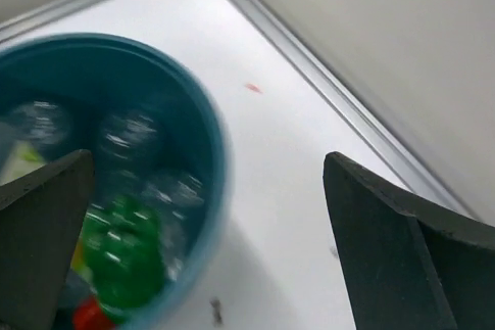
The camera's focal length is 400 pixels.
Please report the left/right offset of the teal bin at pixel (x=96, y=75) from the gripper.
left: 11.3 cm
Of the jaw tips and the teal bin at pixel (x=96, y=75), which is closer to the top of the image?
the teal bin at pixel (x=96, y=75)
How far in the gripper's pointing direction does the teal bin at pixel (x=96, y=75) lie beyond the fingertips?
~18.2 cm
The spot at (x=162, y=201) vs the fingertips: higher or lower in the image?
lower
